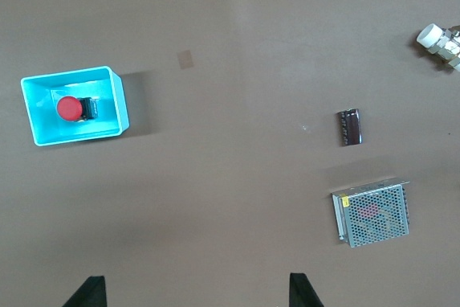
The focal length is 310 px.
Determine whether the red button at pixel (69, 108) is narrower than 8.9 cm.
Yes
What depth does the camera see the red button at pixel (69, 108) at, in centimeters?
48.3
